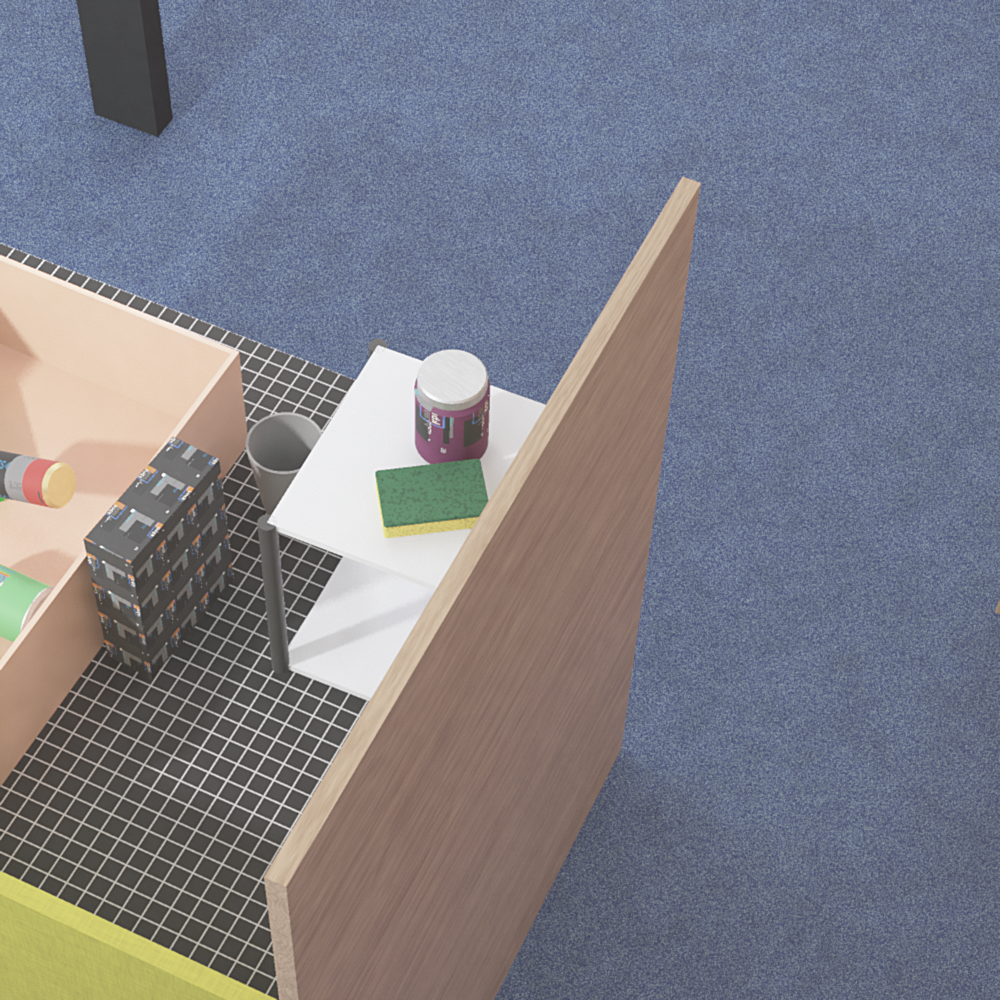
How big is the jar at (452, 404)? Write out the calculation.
Real size ~ 11.6 cm
Endpoints: (452, 350), (452, 461)
Size in pixels = 461 - 350 = 111 px
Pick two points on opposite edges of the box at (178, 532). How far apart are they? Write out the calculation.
Real size ~ 21.2 cm
Endpoints: (102, 628), (221, 480)
Size in pixels = sqrt((221 - 102)**2 + (628 - 480)**2) = 190 px
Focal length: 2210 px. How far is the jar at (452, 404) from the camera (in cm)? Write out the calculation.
Distance from the camera = focal length * real size / size in pixels = 2210 * 11.6 / 111 = 231.0 cm
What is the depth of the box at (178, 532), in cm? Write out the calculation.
Distance from the camera = focal length * real size / size in pixels = 2210 * 21.2 / 190 = 246.6 cm
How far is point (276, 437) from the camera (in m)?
2.584
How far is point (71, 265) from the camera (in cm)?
367.0
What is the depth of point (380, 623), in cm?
251.4
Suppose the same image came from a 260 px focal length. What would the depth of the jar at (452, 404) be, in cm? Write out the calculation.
Distance from the camera = focal length * real size / size in pixels = 260 * 11.6 / 111 = 27.2 cm
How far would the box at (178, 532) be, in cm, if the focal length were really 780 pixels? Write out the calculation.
Distance from the camera = focal length * real size / size in pixels = 780 * 21.2 / 190 = 87.0 cm
